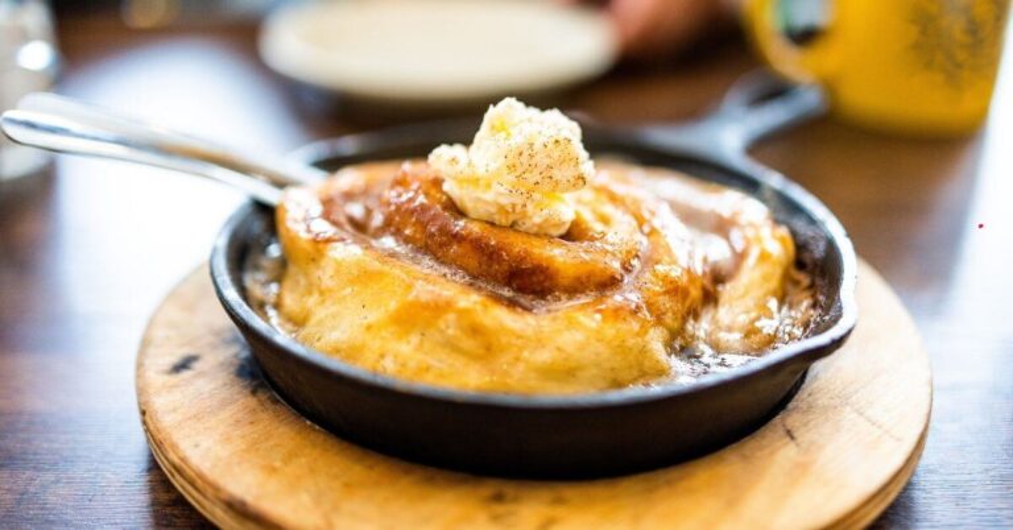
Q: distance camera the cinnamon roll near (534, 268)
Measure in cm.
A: 37.2cm
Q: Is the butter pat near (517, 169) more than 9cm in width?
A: Nope
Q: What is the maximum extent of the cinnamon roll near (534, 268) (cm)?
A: 13.6cm
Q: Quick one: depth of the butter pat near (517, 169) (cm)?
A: 37.5cm
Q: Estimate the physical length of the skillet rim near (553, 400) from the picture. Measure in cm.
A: 15.2cm
